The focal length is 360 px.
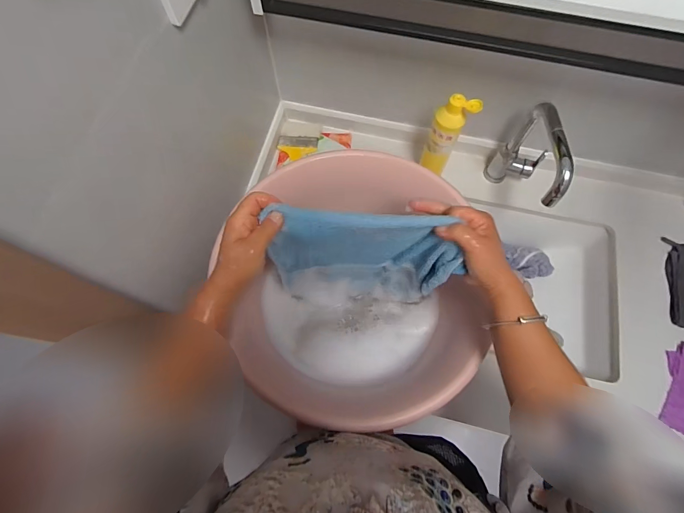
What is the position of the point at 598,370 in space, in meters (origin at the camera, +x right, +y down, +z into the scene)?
(0.501, 0.222, 0.697)

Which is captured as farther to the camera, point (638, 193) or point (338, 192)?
point (638, 193)

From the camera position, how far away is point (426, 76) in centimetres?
79.0

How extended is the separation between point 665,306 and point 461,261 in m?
0.571

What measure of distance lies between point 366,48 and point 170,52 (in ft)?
1.586

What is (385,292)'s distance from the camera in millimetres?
669

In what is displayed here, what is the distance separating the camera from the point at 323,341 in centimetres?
64.4

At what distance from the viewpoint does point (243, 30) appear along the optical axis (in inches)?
23.09

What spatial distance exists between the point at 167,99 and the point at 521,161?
0.677 meters

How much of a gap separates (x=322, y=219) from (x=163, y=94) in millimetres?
253

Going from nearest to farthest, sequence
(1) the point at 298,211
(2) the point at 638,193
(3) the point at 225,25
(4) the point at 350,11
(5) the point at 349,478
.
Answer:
(5) the point at 349,478, (1) the point at 298,211, (3) the point at 225,25, (4) the point at 350,11, (2) the point at 638,193

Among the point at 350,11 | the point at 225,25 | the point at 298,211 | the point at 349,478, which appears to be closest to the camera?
the point at 349,478

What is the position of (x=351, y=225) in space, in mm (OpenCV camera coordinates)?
(11, -36, 414)

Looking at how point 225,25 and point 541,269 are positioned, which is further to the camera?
point 541,269

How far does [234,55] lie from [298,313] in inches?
17.46

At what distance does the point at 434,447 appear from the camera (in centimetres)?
54.5

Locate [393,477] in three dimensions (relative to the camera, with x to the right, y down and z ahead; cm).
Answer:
(4.7, 20.0, 32.3)

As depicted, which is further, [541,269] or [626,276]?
[541,269]

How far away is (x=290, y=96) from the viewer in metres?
0.832

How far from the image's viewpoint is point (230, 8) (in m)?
0.533

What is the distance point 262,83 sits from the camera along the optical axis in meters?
0.713

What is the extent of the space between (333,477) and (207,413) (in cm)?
45.0

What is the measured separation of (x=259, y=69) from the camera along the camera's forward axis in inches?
27.14
